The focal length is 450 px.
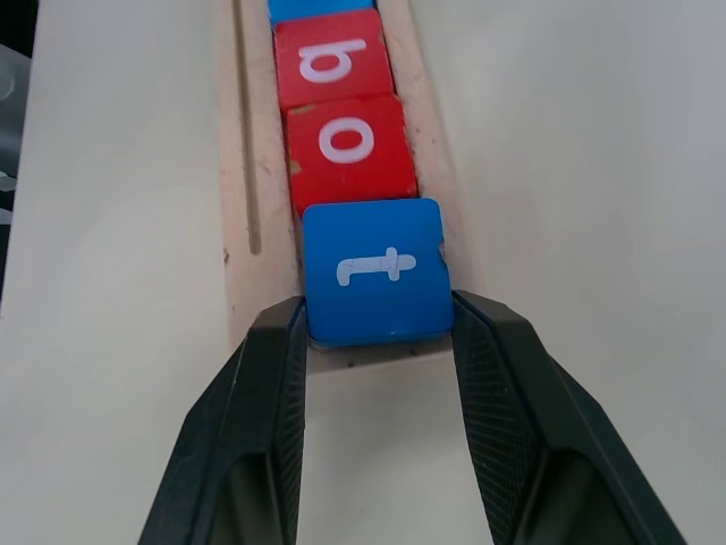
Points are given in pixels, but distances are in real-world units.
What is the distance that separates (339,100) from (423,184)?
30 millimetres

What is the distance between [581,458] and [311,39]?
114 millimetres

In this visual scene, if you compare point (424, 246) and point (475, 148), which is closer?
point (424, 246)

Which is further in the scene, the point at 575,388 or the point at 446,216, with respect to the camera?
the point at 446,216

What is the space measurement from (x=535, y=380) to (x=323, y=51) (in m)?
0.098

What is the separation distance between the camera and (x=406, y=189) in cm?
10.6

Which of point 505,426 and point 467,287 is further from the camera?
point 467,287

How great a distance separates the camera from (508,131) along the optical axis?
141 millimetres

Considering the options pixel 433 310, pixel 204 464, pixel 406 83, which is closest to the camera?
pixel 204 464

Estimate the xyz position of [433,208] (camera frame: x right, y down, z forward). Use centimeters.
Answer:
(1.7, -1.4, 9.8)

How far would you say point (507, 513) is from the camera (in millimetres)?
66

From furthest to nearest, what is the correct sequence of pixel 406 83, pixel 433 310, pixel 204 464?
1. pixel 406 83
2. pixel 433 310
3. pixel 204 464

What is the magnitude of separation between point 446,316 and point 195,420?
0.052 meters

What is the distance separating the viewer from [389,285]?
9.4 centimetres

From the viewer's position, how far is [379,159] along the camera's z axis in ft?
0.354

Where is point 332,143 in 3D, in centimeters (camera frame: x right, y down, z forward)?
(-0.6, -3.1, 11.0)

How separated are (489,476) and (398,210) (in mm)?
55

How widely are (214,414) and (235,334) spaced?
4.4 centimetres

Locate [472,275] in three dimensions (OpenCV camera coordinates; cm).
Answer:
(3.0, 0.1, 11.5)

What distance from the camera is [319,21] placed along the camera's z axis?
0.122 m

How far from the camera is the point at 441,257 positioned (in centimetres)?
9.5

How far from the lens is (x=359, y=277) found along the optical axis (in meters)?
0.094

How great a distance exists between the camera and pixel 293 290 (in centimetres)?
10.7
